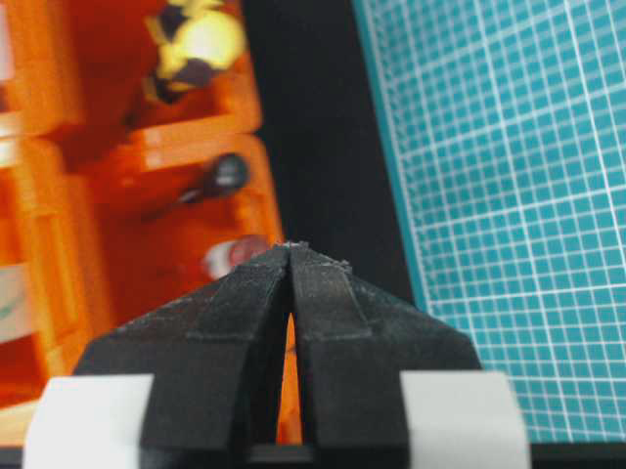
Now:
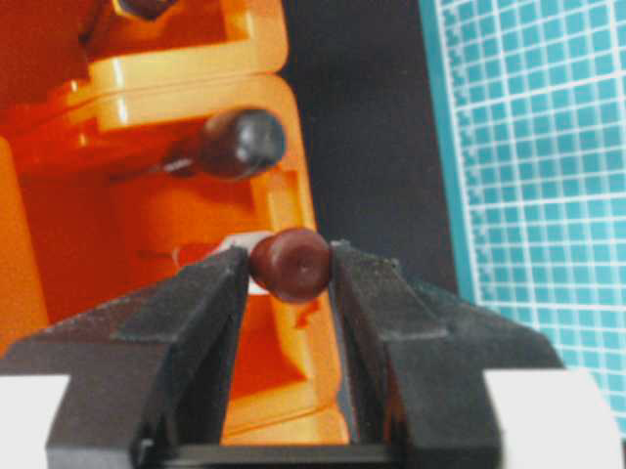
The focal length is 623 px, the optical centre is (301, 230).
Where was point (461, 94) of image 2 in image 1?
[403, 145]
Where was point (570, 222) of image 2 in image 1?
[484, 233]
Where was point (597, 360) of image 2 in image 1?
[513, 337]
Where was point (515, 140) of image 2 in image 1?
[442, 175]
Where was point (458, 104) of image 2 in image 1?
[401, 152]
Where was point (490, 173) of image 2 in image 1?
[427, 202]
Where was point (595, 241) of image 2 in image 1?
[501, 246]
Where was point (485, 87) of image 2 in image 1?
[418, 139]
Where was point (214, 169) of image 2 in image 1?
[208, 193]
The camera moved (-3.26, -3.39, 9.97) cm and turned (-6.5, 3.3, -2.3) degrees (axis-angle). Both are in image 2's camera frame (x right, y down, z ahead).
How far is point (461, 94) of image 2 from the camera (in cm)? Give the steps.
Match in image 1: (403, 145)
Lens distortion: small
Corrected for the turn = (403, 145) rotated by (6.5, -3.3, 2.3) degrees = (373, 76)
Shift in x = 373 - 461 = -88 px
Pixels from centre = 373 - 301 = 72 px
Depth = (focal length · move right - pixels from centre · move ahead) / shift = (623 · (-3.26) - 72 · 9.97) / (-88) = (-2030.98 - 717.84) / (-88) = -2748.82 / (-88) = 31.2 cm
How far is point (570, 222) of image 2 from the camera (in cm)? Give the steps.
Match in image 1: (484, 233)
Lens distortion: small
Corrected for the turn = (484, 233) rotated by (6.5, -3.3, 2.3) degrees = (448, 169)
Shift in x = 448 - 570 = -122 px
Pixels from centre = 448 - 301 = 147 px
Depth = (focal length · move right - pixels from centre · move ahead) / shift = (623 · (-3.26) - 147 · 9.97) / (-122) = (-2030.98 - 1465.59) / (-122) = -3496.57 / (-122) = 28.7 cm
